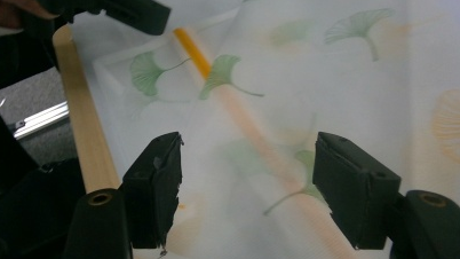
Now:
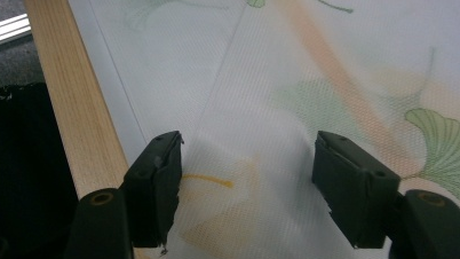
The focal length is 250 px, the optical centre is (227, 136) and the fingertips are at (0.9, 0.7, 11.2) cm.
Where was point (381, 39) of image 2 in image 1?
[282, 111]
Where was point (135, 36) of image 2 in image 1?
[133, 124]
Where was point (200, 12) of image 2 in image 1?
[171, 105]
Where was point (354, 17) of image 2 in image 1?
[264, 99]
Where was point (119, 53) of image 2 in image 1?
[123, 135]
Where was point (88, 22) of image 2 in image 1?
[105, 118]
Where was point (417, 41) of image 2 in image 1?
[304, 110]
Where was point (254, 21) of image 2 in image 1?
[202, 108]
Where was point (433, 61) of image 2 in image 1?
[314, 121]
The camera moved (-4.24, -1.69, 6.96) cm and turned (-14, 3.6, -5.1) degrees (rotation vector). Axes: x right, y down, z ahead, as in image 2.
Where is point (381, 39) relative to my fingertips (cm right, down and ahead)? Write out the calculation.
In image 1: (282, 111)
Lens distortion: small
With the camera's turn undone = (282, 111) rotated by (14, -3.6, 5.1) degrees = (273, 52)
Shift in x = 273 - 381 = -108 px
Pixels from centre = 273 - 227 = 46 px
Depth = (focal length * move right - pixels from centre * move ahead) / shift = (250 * (-4.24) - 46 * 6.96) / (-108) = (-1060 - 320.16) / (-108) = -1380.16 / (-108) = 12.8 cm
Right of the camera = (x - centre x) * depth / focal length = (381 - 227) * 12.8 / 250 = 7.9 cm
Down from the camera = (y - centre y) * depth / focal length = (39 - 136) * 12.8 / 250 = -5.0 cm
Offset = (right, down, depth) - fingertips = (7.9, -5.0, 12.8) - (0.9, 0.7, 11.2) = (7.0, -5.7, 1.6) cm
If I closed now, would that point be between the fingertips? no
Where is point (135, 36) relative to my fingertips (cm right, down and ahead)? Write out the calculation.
In image 1: (133, 124)
Lens distortion: small
With the camera's turn undone = (133, 124) rotated by (14, -3.6, 5.1) degrees = (114, 50)
Shift in x = 114 - 135 = -21 px
Pixels from centre = 114 - 227 = -113 px
Depth = (focal length * move right - pixels from centre * move ahead) / shift = (250 * (-4.24) - (-113) * 6.96) / (-21) = (-1060 - (-786.48)) / (-21) = -273.52 / (-21) = 13.0 cm
Right of the camera = (x - centre x) * depth / focal length = (135 - 227) * 13.0 / 250 = -4.8 cm
Down from the camera = (y - centre y) * depth / focal length = (36 - 136) * 13.0 / 250 = -5.2 cm
Offset = (right, down, depth) - fingertips = (-4.8, -5.2, 13.0) - (0.9, 0.7, 11.2) = (-5.7, -5.9, 1.8) cm
If I closed now, would that point be between the fingertips? no
